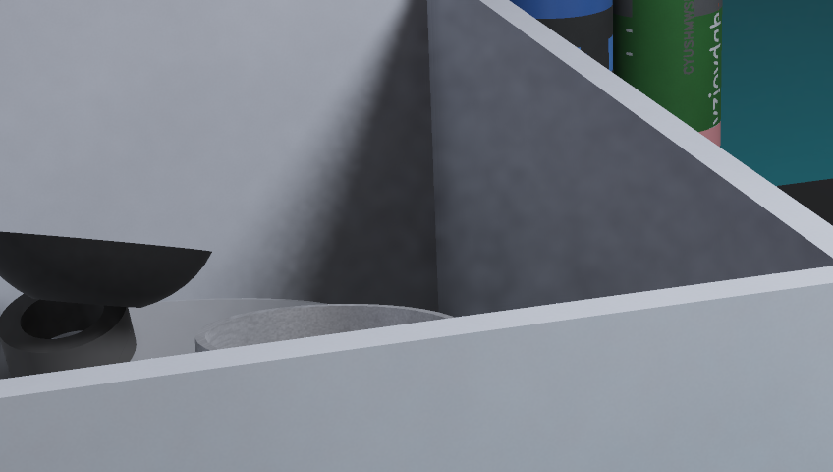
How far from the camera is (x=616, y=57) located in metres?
1.022

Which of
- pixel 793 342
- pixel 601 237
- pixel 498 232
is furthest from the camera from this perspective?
pixel 498 232

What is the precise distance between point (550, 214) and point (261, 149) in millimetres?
176

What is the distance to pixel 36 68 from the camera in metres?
0.795

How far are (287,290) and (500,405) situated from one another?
0.408 meters

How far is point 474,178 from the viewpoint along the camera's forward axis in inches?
31.06

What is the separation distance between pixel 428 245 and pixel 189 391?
43.6 centimetres

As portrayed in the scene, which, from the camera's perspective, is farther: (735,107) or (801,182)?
(735,107)

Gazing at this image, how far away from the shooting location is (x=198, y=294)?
84.3cm

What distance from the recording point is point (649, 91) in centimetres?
101.5

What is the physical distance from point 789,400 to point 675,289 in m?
0.039

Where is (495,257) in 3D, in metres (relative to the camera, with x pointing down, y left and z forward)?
(0.008, -0.031, 0.774)

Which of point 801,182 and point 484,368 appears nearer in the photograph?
point 484,368

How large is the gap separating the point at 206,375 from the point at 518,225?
1.048 feet

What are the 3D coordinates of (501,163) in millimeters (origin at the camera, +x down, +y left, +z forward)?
(-27, -32, 750)

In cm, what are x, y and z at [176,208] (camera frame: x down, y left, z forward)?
(-1.1, 10.0, 82.9)

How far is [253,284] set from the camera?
848mm

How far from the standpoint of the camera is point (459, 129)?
803mm

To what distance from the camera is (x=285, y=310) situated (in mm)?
633

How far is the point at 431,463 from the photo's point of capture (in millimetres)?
452

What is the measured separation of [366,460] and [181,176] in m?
0.394

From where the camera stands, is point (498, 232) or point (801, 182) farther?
point (801, 182)

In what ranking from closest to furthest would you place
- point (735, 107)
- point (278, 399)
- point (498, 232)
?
point (278, 399) < point (498, 232) < point (735, 107)
